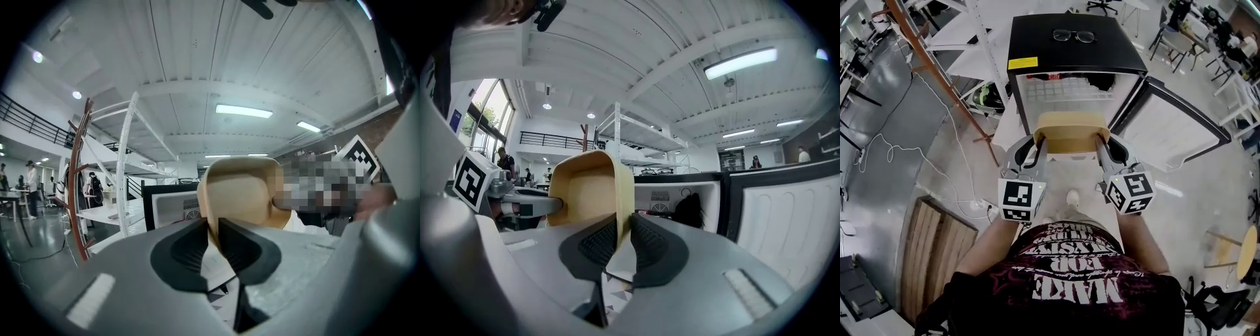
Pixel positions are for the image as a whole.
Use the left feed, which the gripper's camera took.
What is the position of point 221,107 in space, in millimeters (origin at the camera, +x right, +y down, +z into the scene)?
(212, -1069, 1571)

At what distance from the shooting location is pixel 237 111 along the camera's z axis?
5.446 feet

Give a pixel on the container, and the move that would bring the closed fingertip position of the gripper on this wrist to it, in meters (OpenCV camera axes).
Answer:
[239,191], offset (0.041, -0.016, 0.046)

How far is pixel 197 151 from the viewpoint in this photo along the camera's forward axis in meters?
4.793

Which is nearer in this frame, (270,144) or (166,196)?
(166,196)

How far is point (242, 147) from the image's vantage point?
4478 mm

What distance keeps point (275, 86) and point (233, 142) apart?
8.834 feet

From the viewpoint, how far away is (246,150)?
484.1 centimetres

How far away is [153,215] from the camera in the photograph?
0.708 feet

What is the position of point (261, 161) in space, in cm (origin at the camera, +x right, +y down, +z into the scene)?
(8.9, -1.3, 15.9)

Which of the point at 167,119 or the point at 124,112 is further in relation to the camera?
the point at 167,119

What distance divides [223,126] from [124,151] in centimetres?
271.8

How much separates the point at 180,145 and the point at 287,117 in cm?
387.9

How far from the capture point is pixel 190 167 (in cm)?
522.9

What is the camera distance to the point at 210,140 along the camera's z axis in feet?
11.936

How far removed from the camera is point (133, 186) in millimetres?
3351

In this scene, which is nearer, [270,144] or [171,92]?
[171,92]

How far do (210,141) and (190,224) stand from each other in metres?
3.819
